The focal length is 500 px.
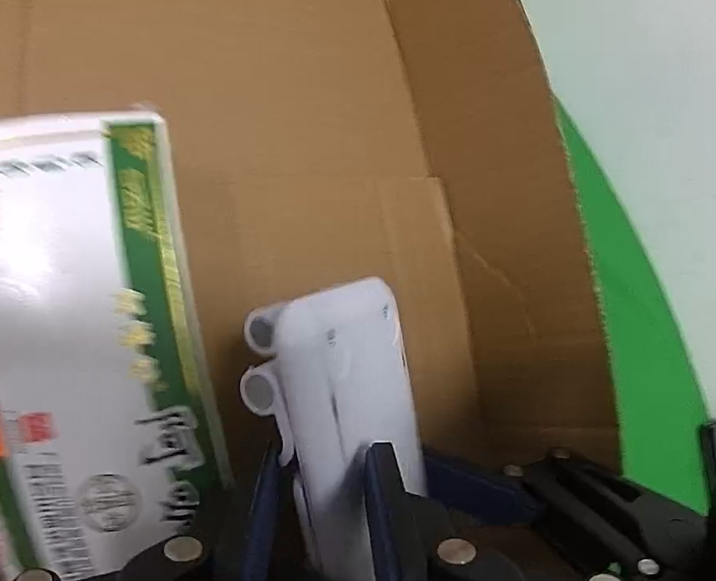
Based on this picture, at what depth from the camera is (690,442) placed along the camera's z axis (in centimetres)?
40.1

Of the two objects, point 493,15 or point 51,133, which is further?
point 493,15

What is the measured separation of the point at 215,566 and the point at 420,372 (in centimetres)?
14.9

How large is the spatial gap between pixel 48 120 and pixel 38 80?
5.1 cm

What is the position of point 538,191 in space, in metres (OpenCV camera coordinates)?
(0.074, -0.041, 0.193)

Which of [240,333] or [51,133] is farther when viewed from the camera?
[240,333]

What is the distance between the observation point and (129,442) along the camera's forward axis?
0.107 m

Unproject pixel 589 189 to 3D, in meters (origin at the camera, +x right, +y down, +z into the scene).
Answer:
(0.245, -0.108, 0.480)

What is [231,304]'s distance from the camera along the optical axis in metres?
0.165

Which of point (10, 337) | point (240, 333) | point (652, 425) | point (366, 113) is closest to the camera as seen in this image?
point (10, 337)

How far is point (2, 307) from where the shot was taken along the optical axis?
0.306 ft

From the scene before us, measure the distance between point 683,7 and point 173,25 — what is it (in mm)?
533

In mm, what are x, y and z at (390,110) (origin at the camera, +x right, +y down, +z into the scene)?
(16, -85, 226)

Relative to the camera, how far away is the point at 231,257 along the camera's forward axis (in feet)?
0.553

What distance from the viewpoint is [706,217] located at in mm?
437

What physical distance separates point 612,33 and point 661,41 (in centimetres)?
6.3

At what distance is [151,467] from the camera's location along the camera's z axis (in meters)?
0.109

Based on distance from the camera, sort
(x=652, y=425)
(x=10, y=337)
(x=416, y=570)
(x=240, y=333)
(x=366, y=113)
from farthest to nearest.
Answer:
(x=652, y=425) > (x=366, y=113) > (x=240, y=333) > (x=10, y=337) > (x=416, y=570)

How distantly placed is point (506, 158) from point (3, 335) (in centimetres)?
19.3

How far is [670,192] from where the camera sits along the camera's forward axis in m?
0.466

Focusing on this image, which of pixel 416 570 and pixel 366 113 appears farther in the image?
pixel 366 113

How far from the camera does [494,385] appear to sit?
220 mm
